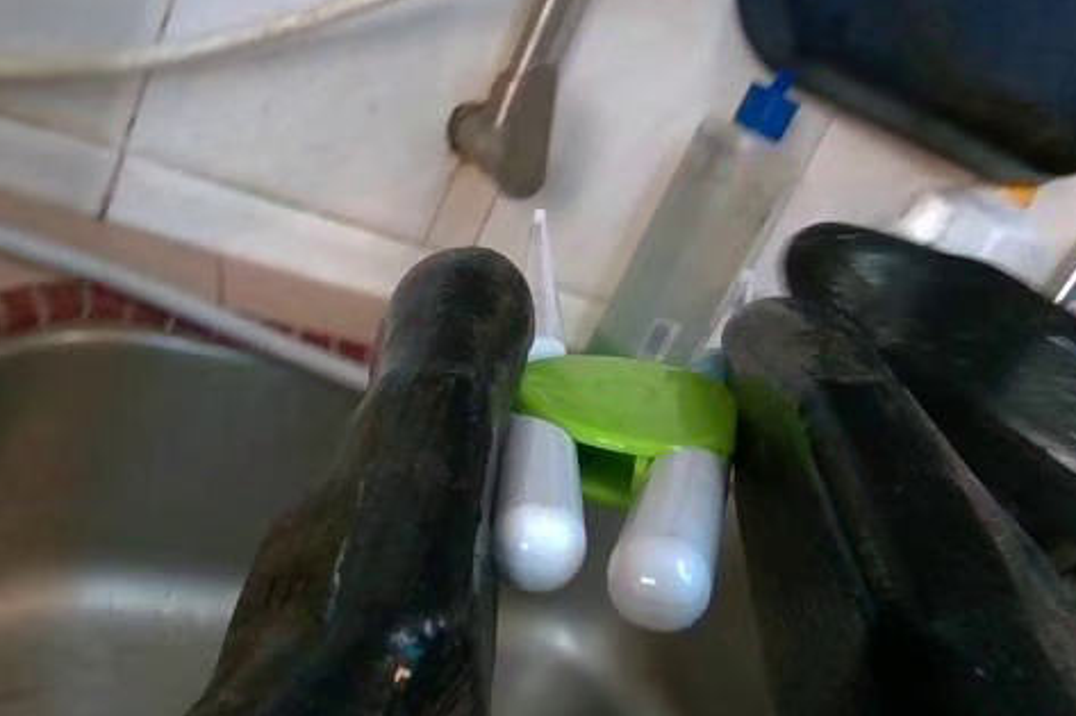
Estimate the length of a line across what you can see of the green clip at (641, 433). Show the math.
Real size ≈ 1.8 cm
Endpoints: (556, 426), (733, 441)
Size in the image = √((733 − 556)² + (441 − 426)²) = 178 px
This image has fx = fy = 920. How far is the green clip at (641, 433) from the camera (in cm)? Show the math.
Distance from the camera = focal length × real size / size in the image = 920 × 1.8 / 178 = 9.3 cm
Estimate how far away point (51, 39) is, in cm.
41.5
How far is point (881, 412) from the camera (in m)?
0.076
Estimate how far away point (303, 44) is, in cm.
45.6
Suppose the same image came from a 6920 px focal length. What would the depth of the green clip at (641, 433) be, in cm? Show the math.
Distance from the camera = focal length × real size / size in the image = 6920 × 1.8 / 178 = 70.0 cm
